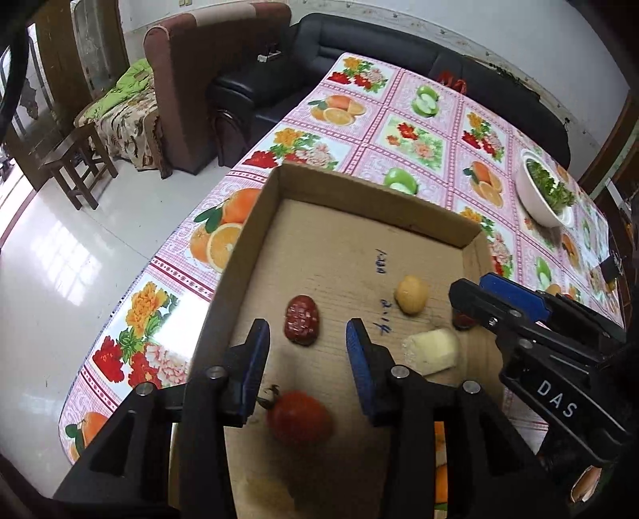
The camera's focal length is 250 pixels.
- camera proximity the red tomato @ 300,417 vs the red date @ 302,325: The red tomato.
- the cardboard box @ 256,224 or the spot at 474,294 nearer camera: The spot at 474,294.
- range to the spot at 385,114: 0.314 m.
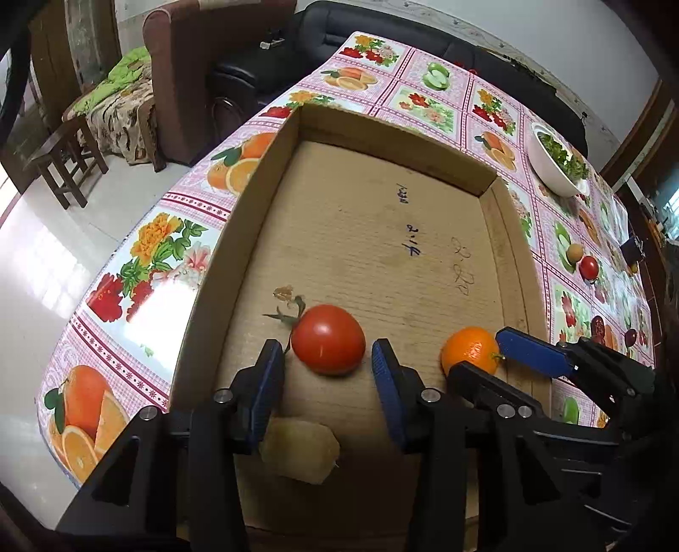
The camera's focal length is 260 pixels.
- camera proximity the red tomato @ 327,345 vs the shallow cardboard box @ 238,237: The red tomato.
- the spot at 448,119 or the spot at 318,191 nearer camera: The spot at 318,191.
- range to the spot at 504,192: 0.196 m.
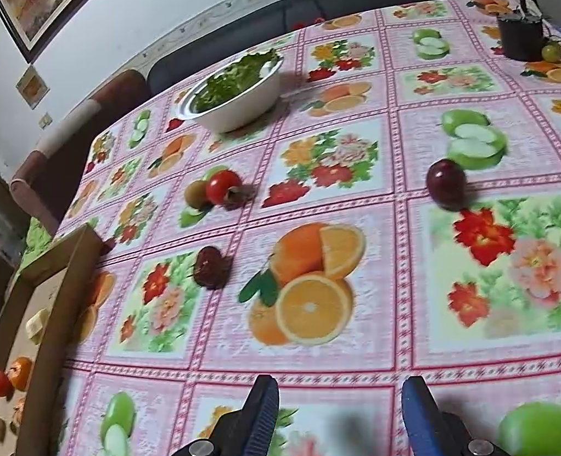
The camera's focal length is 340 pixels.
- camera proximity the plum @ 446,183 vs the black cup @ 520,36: The plum.
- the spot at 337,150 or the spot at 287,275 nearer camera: The spot at 287,275.
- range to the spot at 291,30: 1.287 m.
